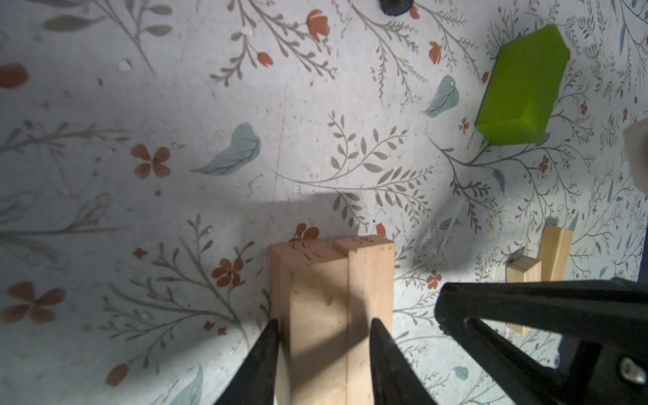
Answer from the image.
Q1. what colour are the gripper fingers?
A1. The gripper fingers are black.

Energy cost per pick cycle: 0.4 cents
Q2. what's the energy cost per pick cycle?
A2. 0.4 cents per cycle

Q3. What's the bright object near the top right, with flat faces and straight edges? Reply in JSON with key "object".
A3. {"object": "block"}

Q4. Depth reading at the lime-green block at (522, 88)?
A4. Roughly 14.3 cm

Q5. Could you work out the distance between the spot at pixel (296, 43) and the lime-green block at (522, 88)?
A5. Roughly 14.3 cm

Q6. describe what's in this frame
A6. A wrist-camera view of a dark gripper over some plain blocks on a light surface printed with flowers and leafy sprigs.

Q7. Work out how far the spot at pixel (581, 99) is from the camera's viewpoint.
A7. Roughly 23.4 cm

